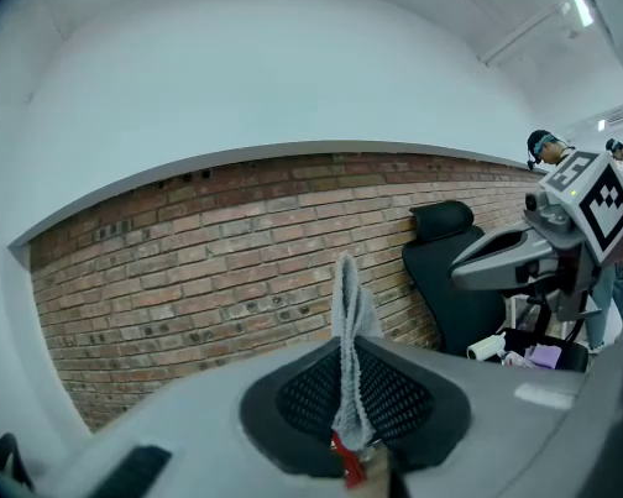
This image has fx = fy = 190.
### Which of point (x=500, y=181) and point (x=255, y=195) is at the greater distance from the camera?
Point (x=500, y=181)

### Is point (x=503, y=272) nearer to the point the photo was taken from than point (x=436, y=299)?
Yes

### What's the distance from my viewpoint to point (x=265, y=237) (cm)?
Approx. 69.2 cm

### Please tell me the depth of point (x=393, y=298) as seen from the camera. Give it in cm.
Approx. 75.9 cm

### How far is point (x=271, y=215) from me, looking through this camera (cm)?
Approx. 70.1 cm

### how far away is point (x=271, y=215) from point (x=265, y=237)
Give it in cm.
Approx. 8.7 cm

